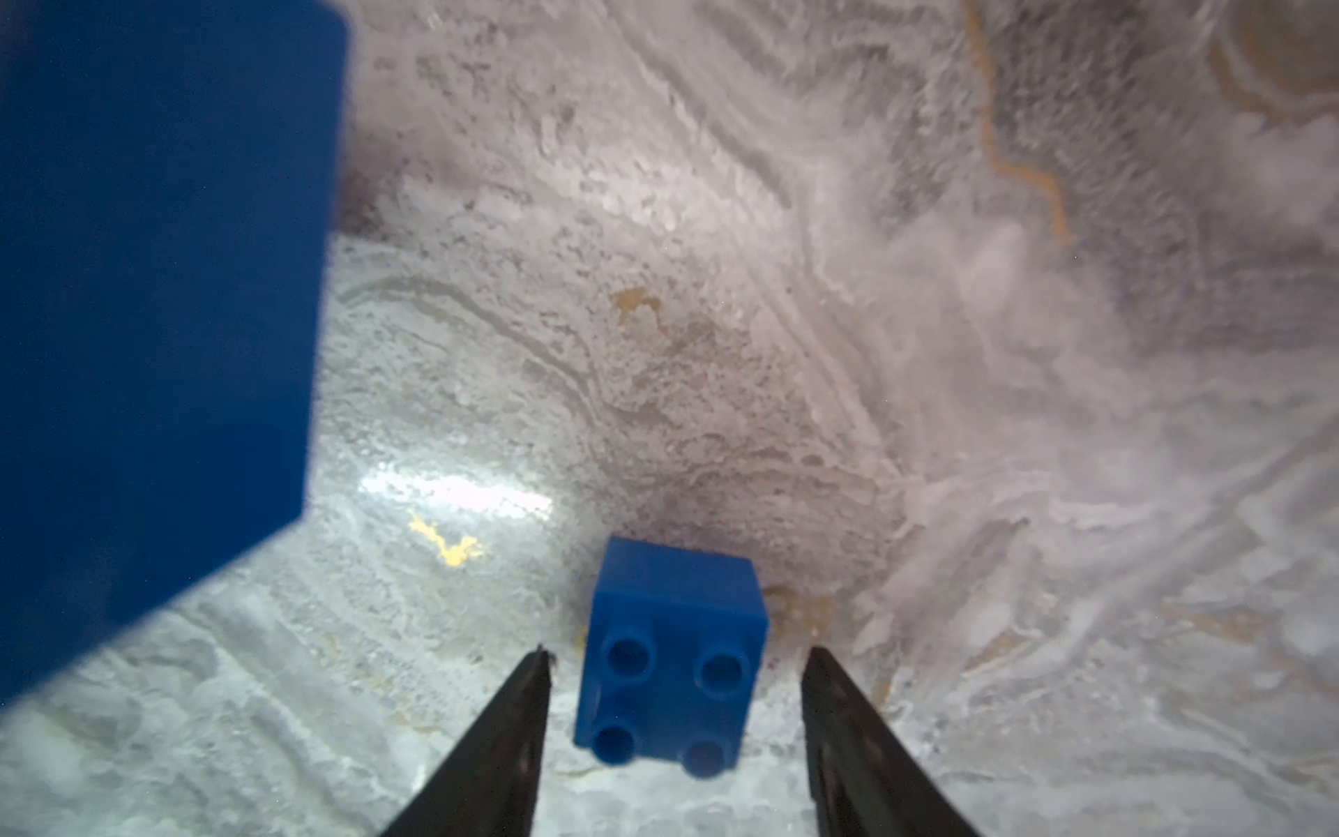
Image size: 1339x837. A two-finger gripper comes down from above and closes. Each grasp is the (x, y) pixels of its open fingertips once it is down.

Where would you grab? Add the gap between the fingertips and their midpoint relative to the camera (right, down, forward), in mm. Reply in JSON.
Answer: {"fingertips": [[540, 601], [791, 644]], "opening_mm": 53, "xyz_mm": [-1, 42, 98]}

